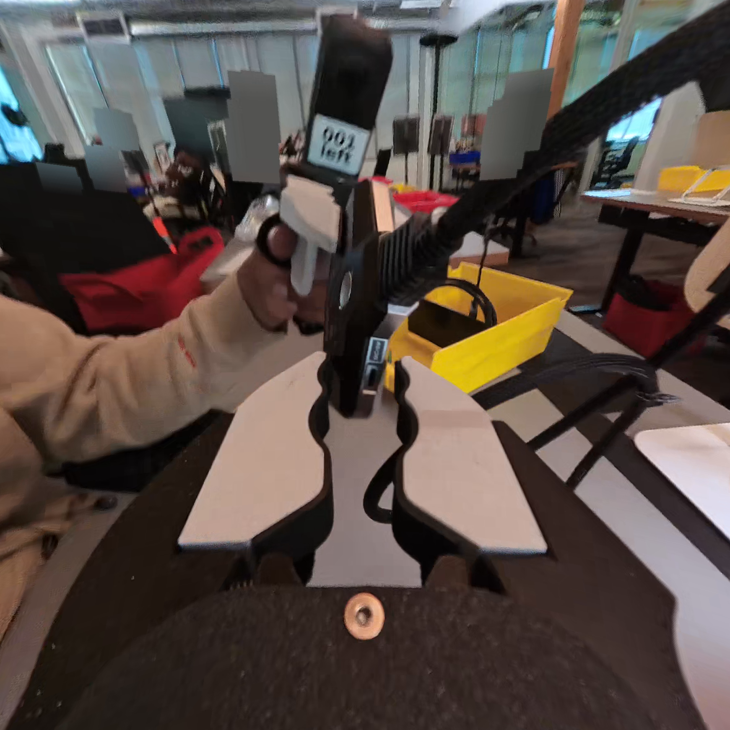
* **depth reading for the surface at column 559, row 385 (cm):** 48
* **depth reading for the yellow bin @ column 486, row 338 (cm):** 41
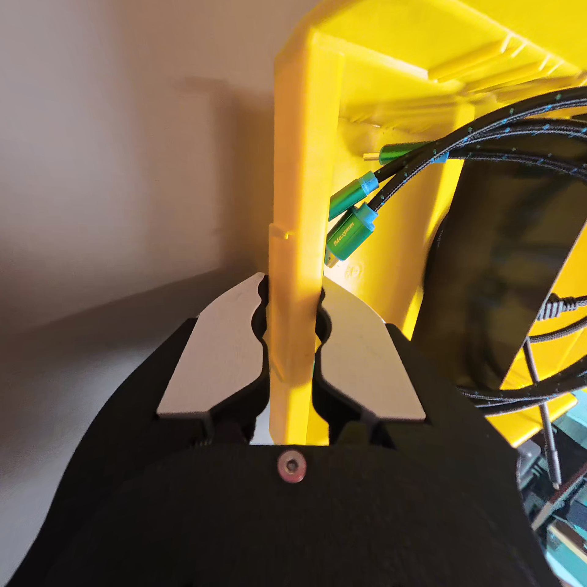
* **depth reading for the yellow bin @ column 298, row 190 (cm):** 9
* **depth reading for the black switch box @ column 508, row 254 (cm):** 16
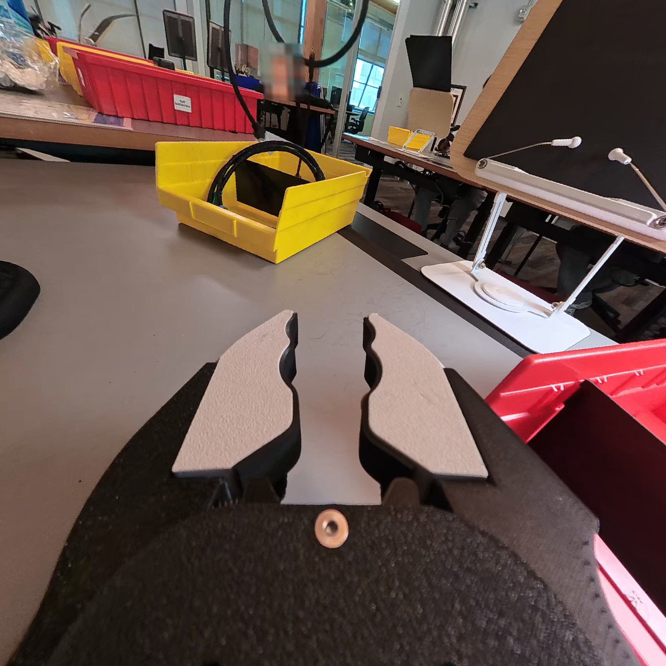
* **depth reading for the red bin @ column 576, row 378 (cm):** 18
* **depth reading for the white stand @ column 504, row 299 (cm):** 42
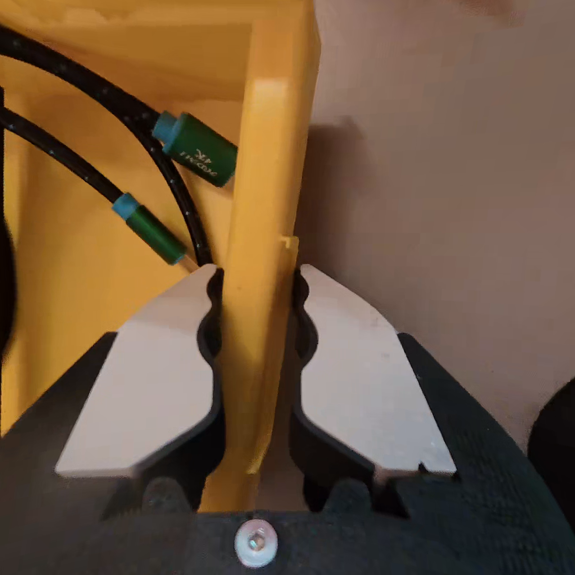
* **depth reading for the surface at column 228, row 494 (cm):** 12
* **depth reading for the yellow bin @ column 266, row 162 (cm):** 10
